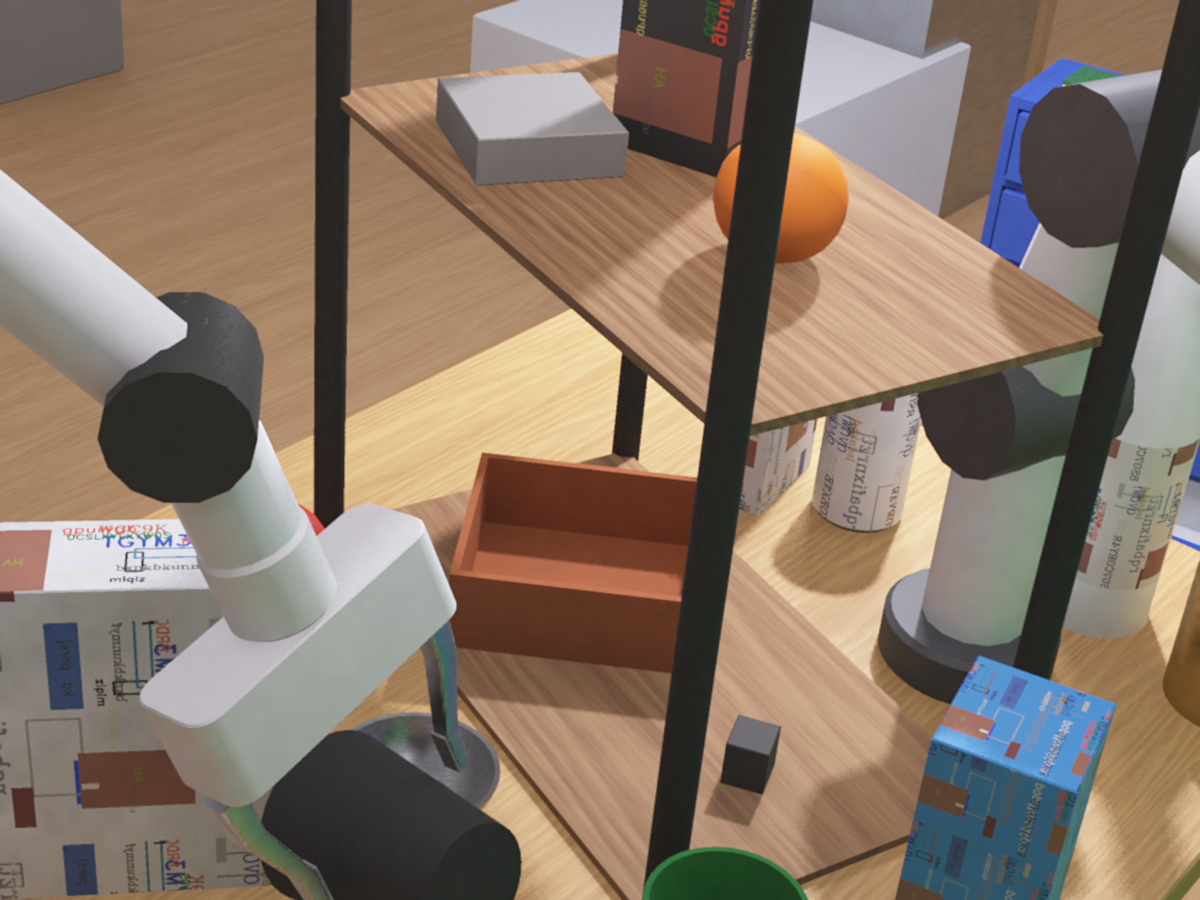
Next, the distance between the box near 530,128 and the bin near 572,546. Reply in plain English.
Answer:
A string stretched from the box near 530,128 to the bin near 572,546 would measure 0.352 m.
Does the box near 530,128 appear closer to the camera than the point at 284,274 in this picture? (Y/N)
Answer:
Y
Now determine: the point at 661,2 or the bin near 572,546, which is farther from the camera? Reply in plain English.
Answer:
Between the bin near 572,546 and the point at 661,2, the one that lies farther from the camera is the bin near 572,546.
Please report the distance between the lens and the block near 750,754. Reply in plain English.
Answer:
The range from the camera to the block near 750,754 is 1.101 m.
